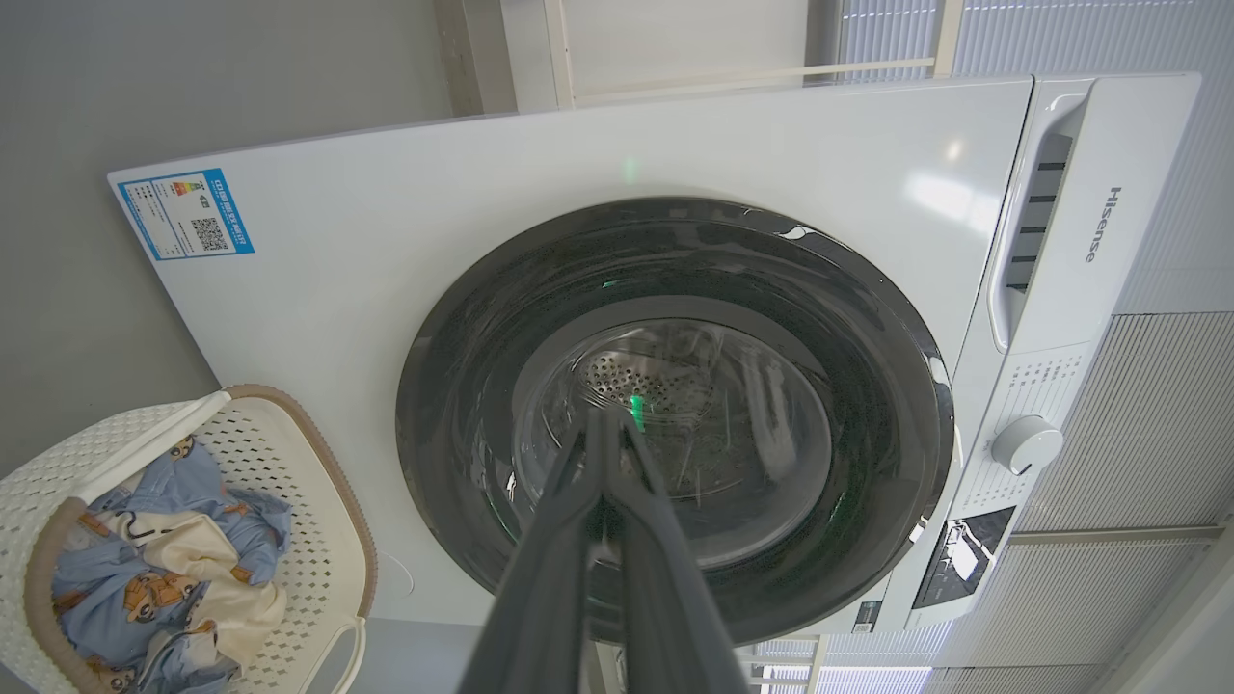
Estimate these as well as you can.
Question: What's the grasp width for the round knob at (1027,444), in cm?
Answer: 5.0 cm.

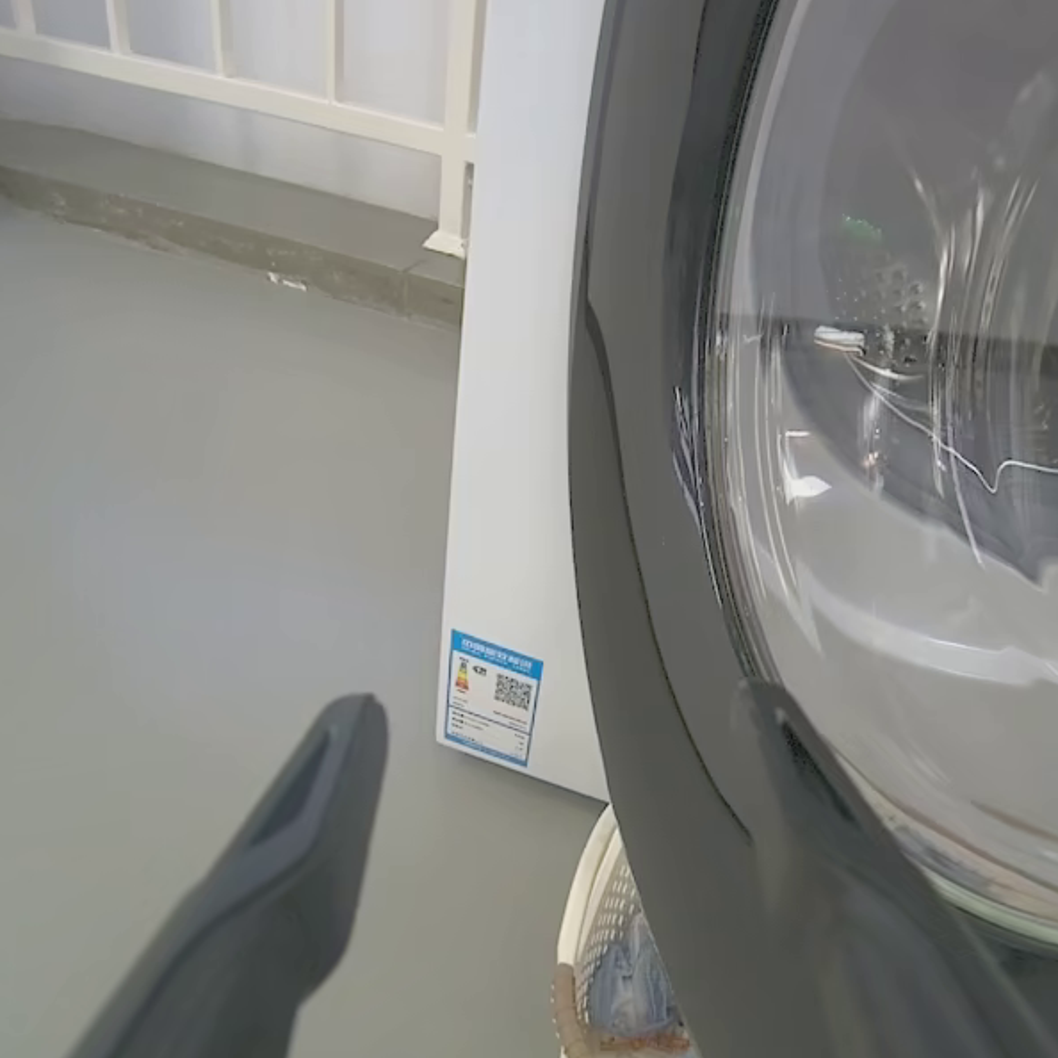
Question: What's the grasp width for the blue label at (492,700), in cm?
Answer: 6.3 cm.

